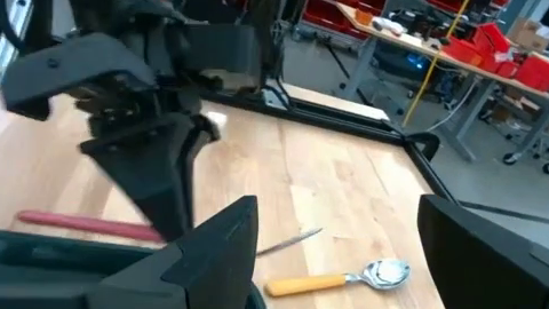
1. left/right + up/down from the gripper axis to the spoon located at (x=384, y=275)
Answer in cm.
9.0 cm right, then 24.4 cm down
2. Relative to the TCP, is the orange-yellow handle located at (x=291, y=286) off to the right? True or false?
false
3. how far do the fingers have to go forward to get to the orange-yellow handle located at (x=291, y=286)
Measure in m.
around 0.218 m
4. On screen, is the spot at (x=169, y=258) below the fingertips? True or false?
true
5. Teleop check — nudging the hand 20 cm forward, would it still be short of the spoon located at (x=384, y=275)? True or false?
true
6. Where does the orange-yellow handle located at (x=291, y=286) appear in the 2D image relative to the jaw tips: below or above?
below
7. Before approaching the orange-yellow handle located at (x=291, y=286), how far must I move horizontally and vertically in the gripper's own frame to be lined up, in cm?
2.1 cm left, then 22.0 cm down
